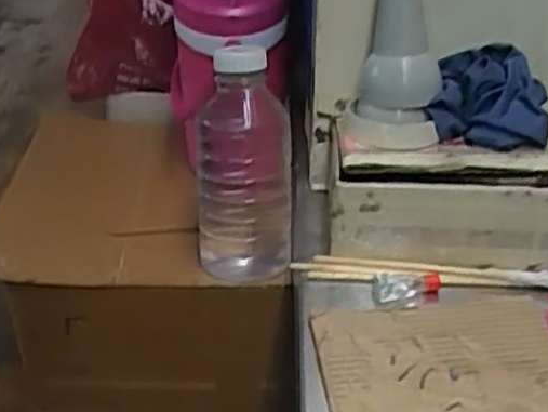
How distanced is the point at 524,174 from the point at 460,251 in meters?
0.081

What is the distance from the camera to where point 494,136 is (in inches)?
25.15

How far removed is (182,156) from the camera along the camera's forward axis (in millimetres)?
902

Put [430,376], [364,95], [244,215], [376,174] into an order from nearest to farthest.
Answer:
[430,376] < [376,174] < [364,95] < [244,215]

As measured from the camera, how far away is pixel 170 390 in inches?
33.55

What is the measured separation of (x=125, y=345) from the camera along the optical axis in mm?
821

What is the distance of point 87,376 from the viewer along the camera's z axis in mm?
844

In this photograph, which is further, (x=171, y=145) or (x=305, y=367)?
(x=171, y=145)

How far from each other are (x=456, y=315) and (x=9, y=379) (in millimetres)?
1307

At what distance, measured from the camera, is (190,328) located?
2.642 ft

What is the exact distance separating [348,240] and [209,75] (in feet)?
0.985

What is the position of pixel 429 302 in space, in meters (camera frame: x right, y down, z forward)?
(0.125, 0.077, 0.631)

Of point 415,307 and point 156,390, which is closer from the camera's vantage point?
point 415,307

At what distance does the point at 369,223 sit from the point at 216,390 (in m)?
0.311

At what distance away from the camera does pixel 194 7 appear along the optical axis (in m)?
0.829

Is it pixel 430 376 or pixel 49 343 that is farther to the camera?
pixel 49 343

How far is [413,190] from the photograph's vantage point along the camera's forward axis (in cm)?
61.9

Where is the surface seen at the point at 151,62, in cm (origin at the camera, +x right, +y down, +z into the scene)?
(-16.8, -19.7, 108.6)

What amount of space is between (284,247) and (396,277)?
0.169 metres

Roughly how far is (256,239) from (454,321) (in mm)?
235

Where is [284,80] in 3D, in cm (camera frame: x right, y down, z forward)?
(1.3, -15.5, 97.7)

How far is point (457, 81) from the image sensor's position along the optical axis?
66.0 cm

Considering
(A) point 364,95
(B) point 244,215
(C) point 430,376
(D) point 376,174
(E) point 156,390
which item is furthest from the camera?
(E) point 156,390
